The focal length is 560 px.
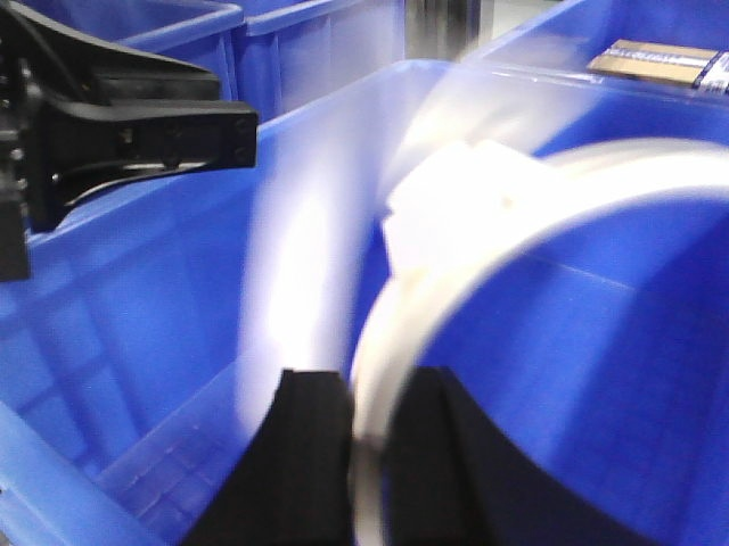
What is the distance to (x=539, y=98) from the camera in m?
0.464

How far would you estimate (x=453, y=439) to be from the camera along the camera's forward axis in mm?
88

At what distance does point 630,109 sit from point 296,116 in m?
0.251

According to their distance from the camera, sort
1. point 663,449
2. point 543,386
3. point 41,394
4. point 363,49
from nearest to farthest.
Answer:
1. point 41,394
2. point 663,449
3. point 543,386
4. point 363,49

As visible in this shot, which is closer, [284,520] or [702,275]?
[284,520]

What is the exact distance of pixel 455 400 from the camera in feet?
0.318

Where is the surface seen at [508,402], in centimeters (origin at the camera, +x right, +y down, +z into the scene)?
(10.4, 10.5, 39.4)

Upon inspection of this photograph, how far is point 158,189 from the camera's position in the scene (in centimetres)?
32.2

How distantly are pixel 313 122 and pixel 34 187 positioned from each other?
271 mm

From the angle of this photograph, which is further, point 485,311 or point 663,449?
point 485,311

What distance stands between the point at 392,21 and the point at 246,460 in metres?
0.853

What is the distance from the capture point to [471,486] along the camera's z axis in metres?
0.074

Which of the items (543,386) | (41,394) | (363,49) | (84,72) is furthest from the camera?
(363,49)

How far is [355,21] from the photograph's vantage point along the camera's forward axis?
77.8 cm

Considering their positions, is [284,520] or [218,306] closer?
[284,520]

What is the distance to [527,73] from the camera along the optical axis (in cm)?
47.2

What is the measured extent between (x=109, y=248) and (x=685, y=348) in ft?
1.323

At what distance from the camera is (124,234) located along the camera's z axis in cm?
31.0

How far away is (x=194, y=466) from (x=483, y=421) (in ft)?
1.033

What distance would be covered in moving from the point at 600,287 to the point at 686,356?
0.296ft

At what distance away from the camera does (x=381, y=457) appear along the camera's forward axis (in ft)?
0.307

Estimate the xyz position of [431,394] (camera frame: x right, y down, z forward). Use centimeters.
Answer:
(1.3, 2.6, 10.4)

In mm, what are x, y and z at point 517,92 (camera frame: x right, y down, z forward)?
(133, -136, 474)
